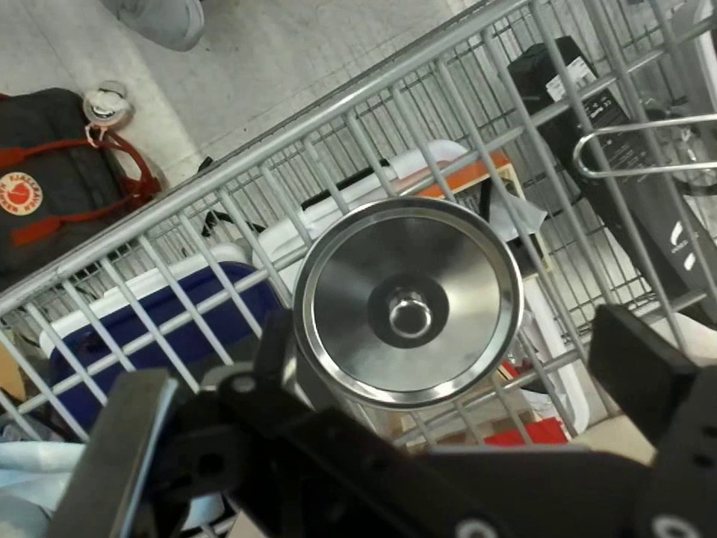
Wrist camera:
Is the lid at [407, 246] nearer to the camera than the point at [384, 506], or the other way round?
the point at [384, 506]
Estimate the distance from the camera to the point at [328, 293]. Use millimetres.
253 millimeters
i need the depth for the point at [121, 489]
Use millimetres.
86 millimeters
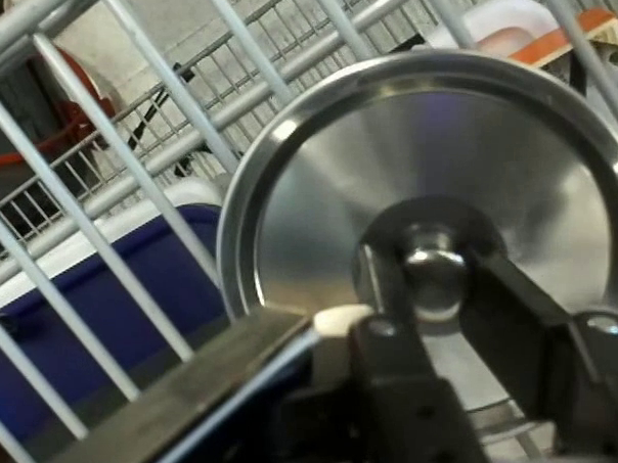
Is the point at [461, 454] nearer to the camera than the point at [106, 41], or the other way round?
the point at [461, 454]
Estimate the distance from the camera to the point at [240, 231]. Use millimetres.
198 millimeters
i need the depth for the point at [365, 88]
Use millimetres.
186 millimeters
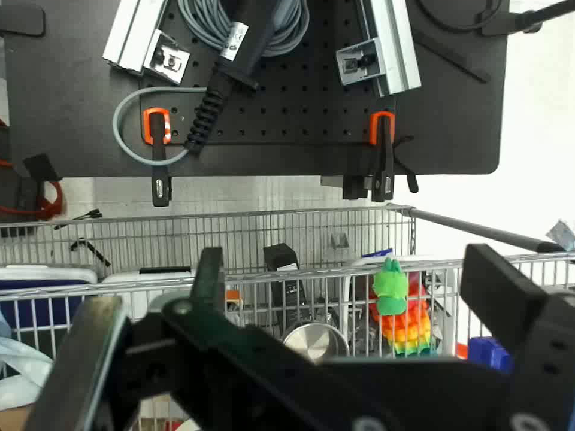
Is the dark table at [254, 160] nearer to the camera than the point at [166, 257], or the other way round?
the dark table at [254, 160]
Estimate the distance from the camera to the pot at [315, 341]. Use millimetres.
596 millimeters
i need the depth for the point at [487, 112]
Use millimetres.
583 millimeters
